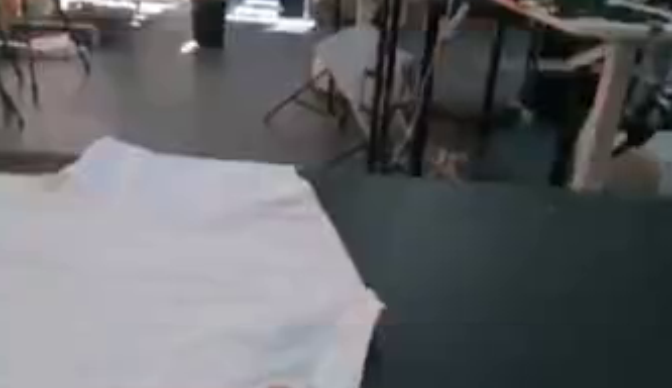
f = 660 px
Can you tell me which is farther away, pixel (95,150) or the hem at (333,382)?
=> pixel (95,150)
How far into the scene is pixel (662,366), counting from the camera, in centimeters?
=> ~35.7 centimeters
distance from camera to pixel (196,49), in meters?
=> ~5.177 meters
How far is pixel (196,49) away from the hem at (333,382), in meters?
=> ~5.130 meters
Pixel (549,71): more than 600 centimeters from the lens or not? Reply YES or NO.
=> NO
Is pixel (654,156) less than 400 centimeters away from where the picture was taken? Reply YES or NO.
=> YES
